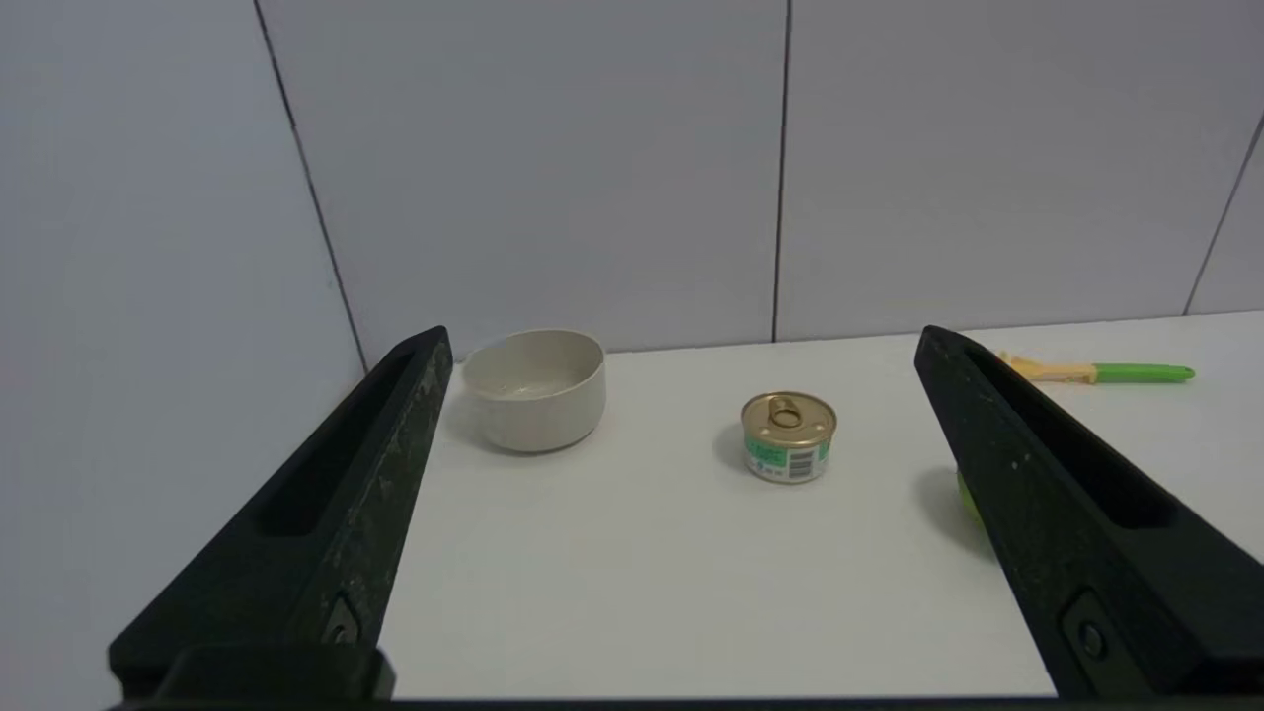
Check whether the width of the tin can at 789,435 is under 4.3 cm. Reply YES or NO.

NO

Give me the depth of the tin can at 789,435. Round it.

0.43 m

